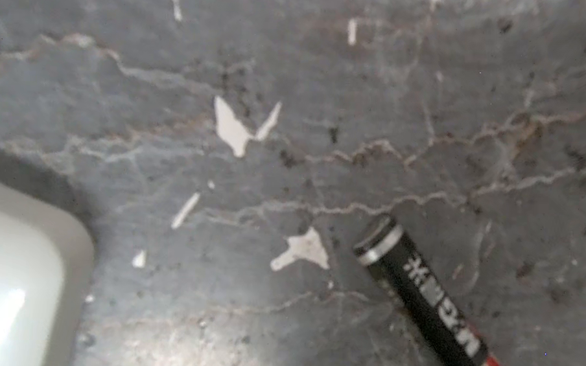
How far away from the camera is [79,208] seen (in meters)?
0.09

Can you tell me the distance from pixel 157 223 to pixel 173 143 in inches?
0.58

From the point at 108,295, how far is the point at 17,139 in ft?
0.10

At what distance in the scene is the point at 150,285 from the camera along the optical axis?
0.304 ft

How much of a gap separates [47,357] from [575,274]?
102mm

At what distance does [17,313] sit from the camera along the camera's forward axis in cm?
8.7

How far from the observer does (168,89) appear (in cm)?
8.6

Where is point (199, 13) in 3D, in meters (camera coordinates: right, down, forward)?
(-0.014, -0.026, 0.083)

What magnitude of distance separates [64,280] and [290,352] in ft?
0.14

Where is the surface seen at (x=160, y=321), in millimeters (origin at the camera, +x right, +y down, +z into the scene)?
(-25, 26, 93)

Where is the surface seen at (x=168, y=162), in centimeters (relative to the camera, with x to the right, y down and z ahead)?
(-2.1, -0.3, 8.8)

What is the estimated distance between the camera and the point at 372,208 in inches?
3.22

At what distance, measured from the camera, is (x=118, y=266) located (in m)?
0.09

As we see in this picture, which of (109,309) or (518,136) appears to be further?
(109,309)

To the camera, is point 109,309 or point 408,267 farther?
point 109,309

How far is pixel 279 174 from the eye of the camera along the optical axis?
84mm

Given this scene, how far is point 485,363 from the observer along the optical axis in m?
0.07

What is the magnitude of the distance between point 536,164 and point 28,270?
0.09 metres

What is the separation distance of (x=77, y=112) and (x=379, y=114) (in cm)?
5.3

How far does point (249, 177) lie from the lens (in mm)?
85
